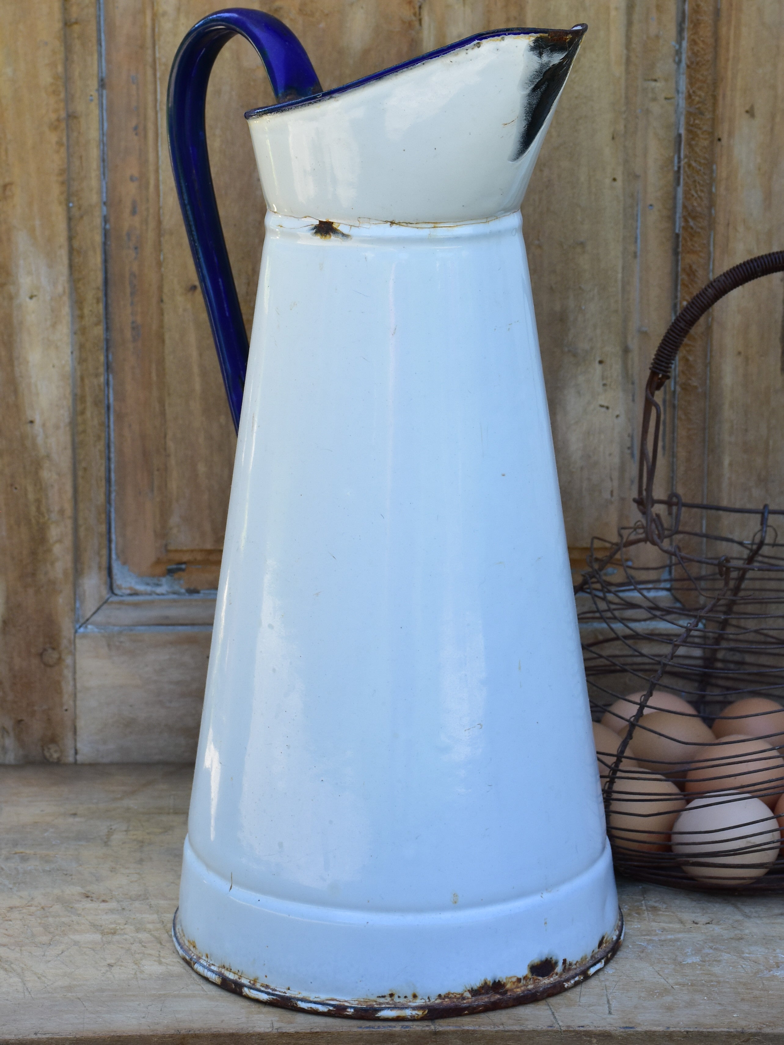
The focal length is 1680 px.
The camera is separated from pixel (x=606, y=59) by nine hundred twenty-seven millimetres.
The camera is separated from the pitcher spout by six hundred eighty-seven millimetres.
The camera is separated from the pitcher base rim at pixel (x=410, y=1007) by seven hundred thirty-two millimetres.
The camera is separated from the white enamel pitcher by seven hundred sixteen millimetres.
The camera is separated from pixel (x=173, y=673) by nine hundred seventy-seven millimetres.
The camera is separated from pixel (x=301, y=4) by nine hundred sixteen millimetres.
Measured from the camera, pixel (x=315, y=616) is seven hundred twenty-five millimetres away.
